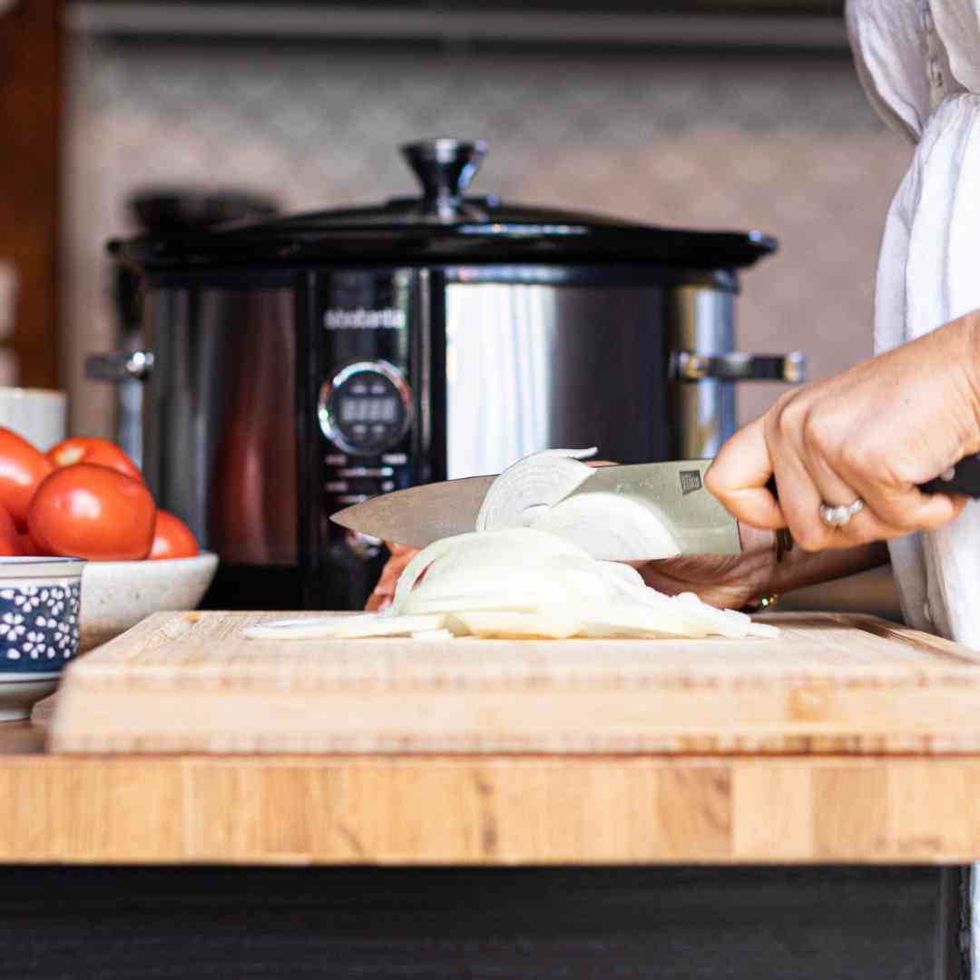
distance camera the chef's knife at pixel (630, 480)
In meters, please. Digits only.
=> 0.97
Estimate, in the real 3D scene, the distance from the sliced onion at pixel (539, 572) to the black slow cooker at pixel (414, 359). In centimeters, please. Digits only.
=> 37
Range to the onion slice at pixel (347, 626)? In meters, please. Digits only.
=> 0.87
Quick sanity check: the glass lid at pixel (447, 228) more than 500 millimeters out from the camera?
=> Yep
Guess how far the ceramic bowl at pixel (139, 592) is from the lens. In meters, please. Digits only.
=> 1.03
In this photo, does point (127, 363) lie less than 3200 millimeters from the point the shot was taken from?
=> Yep
